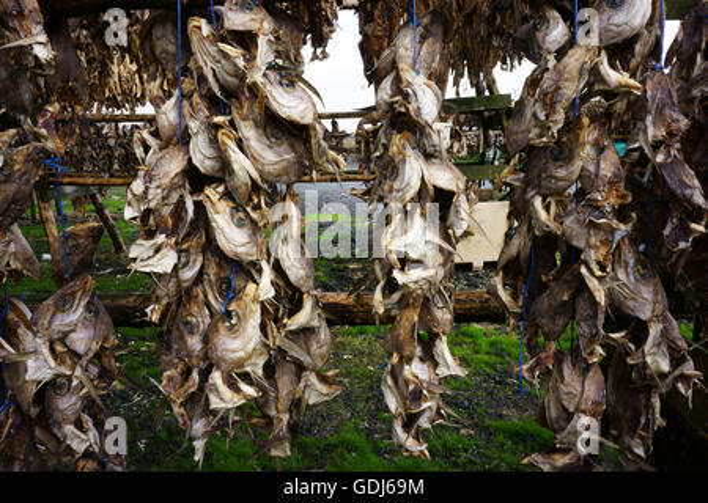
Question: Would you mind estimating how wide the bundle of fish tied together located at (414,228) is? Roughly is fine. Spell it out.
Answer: twenty-six centimetres

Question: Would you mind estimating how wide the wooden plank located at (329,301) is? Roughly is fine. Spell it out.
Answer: eleven centimetres

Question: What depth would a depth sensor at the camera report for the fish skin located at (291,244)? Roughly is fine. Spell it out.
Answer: one hundred seventy-five centimetres

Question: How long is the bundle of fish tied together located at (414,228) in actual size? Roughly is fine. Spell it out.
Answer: one hundred twenty-two centimetres

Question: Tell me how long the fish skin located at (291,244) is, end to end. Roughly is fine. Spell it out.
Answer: thirty centimetres

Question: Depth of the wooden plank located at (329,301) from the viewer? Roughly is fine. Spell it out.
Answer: two hundred seventy-two centimetres

